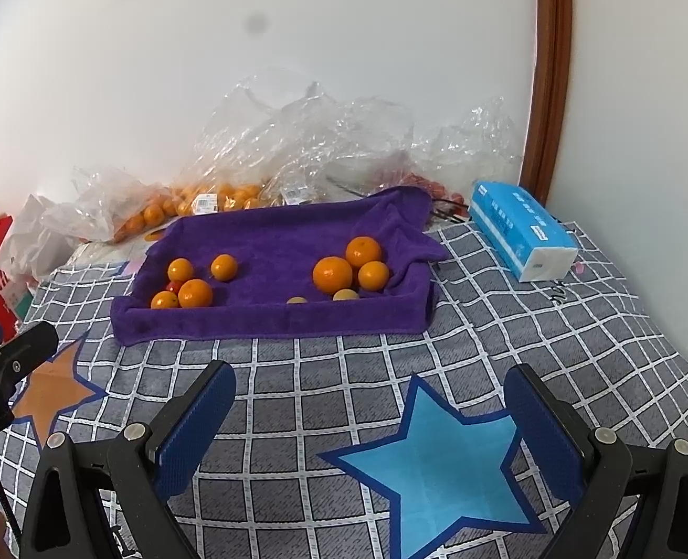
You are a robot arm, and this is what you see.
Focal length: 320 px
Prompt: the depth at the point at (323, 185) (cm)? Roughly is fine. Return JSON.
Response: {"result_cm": 48}

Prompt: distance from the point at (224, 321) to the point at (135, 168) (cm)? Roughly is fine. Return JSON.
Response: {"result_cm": 47}

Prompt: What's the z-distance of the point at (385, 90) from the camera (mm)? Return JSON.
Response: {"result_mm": 504}

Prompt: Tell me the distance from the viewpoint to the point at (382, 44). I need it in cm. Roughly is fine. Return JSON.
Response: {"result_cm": 45}

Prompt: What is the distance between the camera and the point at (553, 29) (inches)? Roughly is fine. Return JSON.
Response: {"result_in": 15}

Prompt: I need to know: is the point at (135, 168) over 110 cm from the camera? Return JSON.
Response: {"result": false}

